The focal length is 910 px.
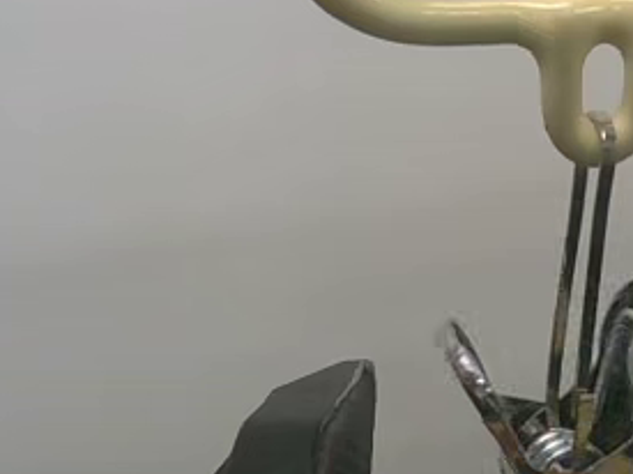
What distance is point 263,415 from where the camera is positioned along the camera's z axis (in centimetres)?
8.4

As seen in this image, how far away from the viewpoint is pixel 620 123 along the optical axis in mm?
129

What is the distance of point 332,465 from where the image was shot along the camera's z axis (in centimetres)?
7.7

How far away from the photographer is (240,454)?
3.09 inches

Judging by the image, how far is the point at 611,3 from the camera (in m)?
0.122

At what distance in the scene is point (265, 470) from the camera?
7.5 cm
